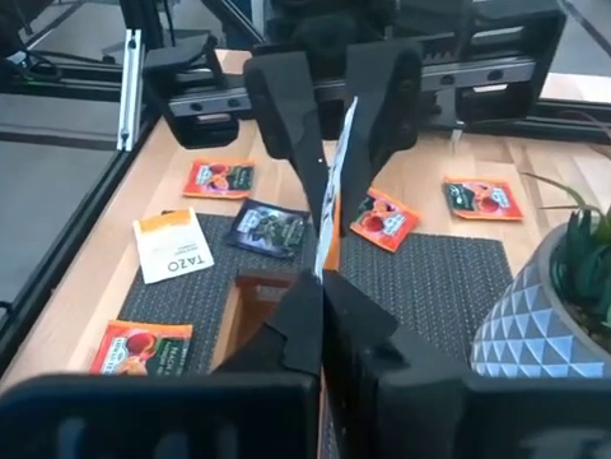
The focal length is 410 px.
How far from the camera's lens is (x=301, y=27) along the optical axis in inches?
7.29

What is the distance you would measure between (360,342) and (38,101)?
2.386m

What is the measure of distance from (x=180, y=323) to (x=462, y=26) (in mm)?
300

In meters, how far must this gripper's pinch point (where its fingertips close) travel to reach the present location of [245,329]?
0.248

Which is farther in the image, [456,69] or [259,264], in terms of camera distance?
[259,264]

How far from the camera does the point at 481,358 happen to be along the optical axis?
31.8cm

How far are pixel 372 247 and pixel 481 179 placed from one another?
173 millimetres

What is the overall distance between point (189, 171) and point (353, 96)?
1.155 ft

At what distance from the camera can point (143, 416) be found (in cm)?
3.5

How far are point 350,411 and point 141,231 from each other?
38.9cm

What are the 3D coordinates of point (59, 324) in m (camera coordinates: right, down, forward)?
(-0.216, 0.083, 0.347)

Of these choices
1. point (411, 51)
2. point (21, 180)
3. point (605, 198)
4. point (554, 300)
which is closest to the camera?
point (411, 51)

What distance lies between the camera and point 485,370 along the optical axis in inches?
12.21

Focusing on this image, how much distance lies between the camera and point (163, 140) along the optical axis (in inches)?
20.62

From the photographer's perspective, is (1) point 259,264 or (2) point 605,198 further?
(2) point 605,198

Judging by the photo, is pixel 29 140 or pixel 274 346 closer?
pixel 274 346

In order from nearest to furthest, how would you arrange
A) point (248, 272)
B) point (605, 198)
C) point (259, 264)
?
point (248, 272), point (259, 264), point (605, 198)

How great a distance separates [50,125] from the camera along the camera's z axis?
1.810m

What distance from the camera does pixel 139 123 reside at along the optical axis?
20.76 inches

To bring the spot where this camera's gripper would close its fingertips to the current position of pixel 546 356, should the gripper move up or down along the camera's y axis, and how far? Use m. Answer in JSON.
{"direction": "down", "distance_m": 0.056}

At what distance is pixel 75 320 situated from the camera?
1.149ft

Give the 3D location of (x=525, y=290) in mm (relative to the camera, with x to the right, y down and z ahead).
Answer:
(139, 38, 269)

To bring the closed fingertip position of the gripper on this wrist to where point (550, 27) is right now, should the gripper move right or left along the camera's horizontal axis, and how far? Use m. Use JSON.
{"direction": "right", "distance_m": 0.096}

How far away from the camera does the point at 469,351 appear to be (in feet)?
1.158

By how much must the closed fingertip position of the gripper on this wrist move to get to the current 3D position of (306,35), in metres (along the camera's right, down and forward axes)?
(-0.004, -0.106, 0.075)

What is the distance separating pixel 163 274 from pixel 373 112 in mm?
284

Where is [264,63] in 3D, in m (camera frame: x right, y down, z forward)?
(-0.018, -0.072, 0.176)
